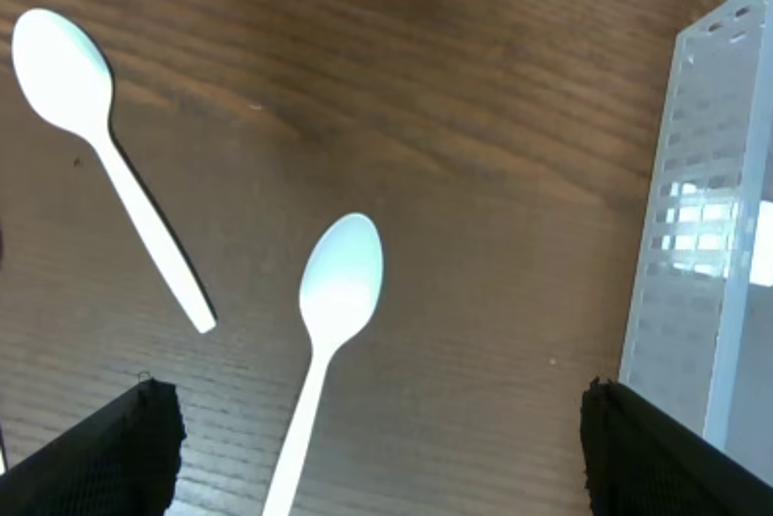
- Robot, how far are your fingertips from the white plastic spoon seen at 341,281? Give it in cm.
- I'd put it at 20.8 cm.
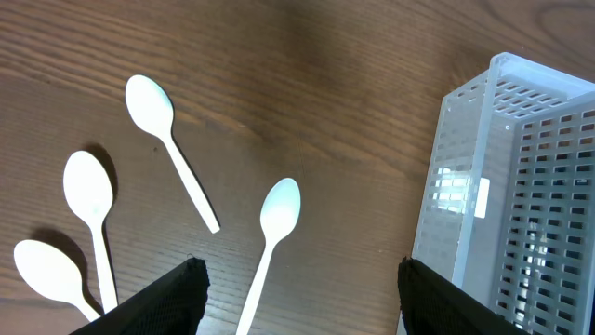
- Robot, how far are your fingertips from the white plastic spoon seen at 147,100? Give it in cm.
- I'd put it at 26.0 cm.
